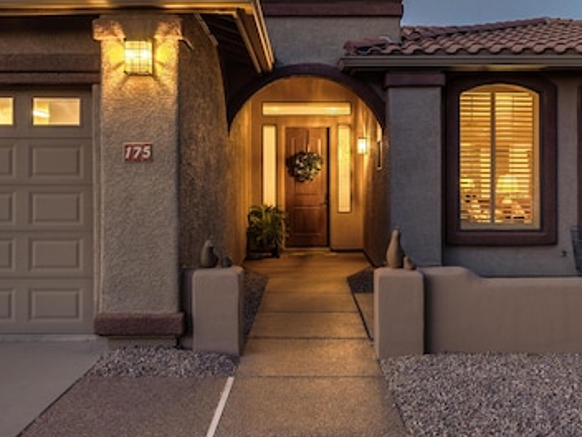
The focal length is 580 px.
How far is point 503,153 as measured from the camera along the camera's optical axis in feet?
26.6

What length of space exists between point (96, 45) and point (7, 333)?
292 cm

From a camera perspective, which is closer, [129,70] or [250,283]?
[129,70]

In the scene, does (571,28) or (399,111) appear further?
(571,28)

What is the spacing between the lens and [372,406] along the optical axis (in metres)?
4.31

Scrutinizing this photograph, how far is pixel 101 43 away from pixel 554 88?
19.7 ft

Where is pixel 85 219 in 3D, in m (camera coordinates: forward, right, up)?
(5.82, -2.00, 0.01)

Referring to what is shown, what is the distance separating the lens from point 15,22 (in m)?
5.58

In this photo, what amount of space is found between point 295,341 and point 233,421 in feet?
6.34

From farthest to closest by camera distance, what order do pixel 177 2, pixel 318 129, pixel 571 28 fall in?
1. pixel 318 129
2. pixel 571 28
3. pixel 177 2

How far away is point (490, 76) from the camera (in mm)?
7918

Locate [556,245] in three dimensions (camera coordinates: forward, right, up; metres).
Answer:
(8.02, 3.73, -0.38)

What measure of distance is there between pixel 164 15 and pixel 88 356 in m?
3.16

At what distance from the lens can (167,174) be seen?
214 inches

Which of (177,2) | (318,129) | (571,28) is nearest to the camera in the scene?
(177,2)

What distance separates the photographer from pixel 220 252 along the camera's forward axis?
796cm

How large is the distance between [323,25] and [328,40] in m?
0.24

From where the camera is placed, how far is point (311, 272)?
10.0 meters

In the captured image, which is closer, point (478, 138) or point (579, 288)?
point (579, 288)

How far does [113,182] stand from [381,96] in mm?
4555

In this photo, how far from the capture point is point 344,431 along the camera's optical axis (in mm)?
3910

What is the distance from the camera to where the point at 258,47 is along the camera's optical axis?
6877 mm

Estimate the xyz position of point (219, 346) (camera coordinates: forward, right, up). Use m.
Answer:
(5.49, -0.65, -1.16)
